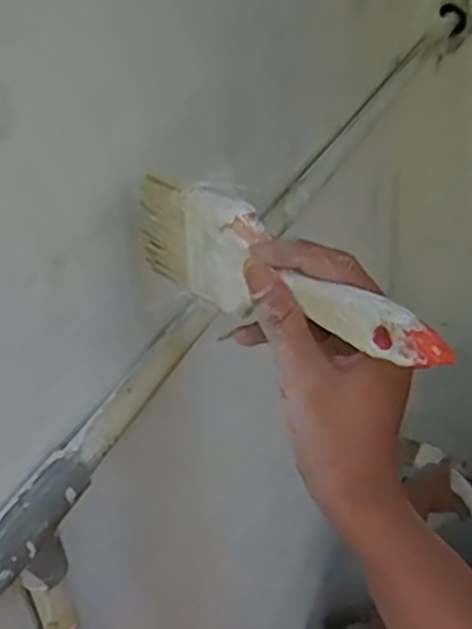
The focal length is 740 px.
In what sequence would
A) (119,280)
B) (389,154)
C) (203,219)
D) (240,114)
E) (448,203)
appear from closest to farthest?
(203,219) < (119,280) < (240,114) < (389,154) < (448,203)

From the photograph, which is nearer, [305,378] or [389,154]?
[305,378]

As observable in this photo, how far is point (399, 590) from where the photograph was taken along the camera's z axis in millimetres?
349

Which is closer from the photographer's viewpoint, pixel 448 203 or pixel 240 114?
pixel 240 114

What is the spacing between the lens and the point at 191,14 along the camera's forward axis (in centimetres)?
51.2

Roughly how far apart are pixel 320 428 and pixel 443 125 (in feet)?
3.204

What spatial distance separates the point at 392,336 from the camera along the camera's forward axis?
313 mm

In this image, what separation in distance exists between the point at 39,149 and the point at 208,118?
0.212m

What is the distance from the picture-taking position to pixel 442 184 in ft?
4.446

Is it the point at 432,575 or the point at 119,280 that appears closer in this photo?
the point at 432,575

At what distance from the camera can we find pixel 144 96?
21.60 inches

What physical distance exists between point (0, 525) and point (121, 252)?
178 mm

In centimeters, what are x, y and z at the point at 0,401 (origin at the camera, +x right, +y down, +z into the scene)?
(-12.2, 4.5, 38.2)

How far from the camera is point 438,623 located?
1.146ft

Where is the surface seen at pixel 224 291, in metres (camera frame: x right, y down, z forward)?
(-0.006, -0.012, 0.391)

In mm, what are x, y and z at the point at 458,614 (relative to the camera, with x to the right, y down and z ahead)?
(109, 146, 351)

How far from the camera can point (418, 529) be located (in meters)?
0.349

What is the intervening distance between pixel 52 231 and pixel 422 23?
0.820 meters

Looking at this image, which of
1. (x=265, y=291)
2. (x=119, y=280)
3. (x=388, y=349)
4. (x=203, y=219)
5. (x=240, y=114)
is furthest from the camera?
(x=240, y=114)

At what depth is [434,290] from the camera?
1344 millimetres

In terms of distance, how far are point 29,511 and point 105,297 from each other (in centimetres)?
13.5

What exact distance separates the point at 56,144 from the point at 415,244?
0.965 metres

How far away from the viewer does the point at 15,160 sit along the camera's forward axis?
366 millimetres
